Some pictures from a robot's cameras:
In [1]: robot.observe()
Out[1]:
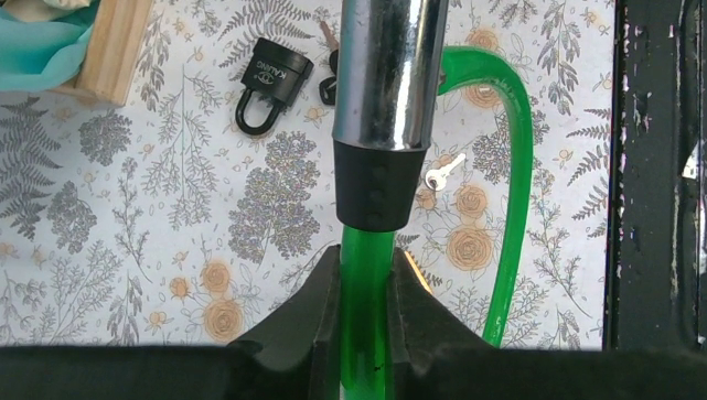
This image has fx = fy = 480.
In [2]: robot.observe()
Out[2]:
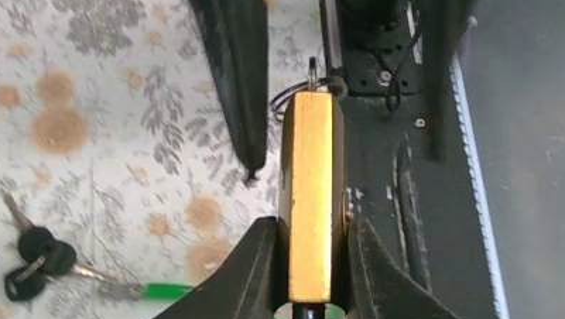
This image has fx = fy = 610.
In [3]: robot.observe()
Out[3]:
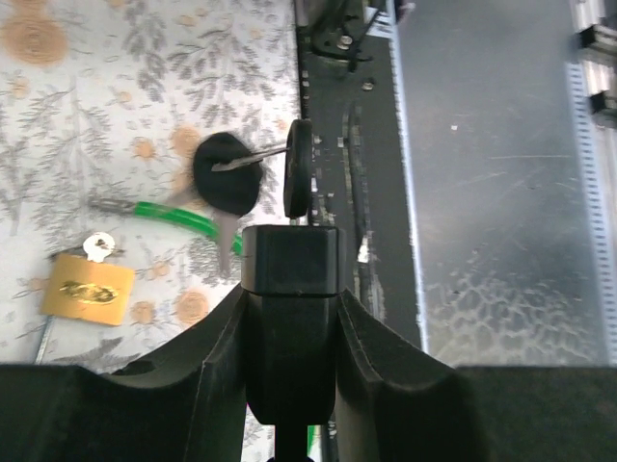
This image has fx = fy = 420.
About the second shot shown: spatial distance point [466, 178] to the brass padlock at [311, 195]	45 centimetres
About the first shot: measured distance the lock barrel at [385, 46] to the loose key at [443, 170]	34 centimetres
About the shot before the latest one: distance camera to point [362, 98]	57 centimetres
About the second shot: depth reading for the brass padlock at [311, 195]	13 centimetres
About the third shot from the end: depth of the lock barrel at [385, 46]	9 centimetres
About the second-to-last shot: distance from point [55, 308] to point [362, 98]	31 centimetres
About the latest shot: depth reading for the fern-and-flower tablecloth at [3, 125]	31 centimetres
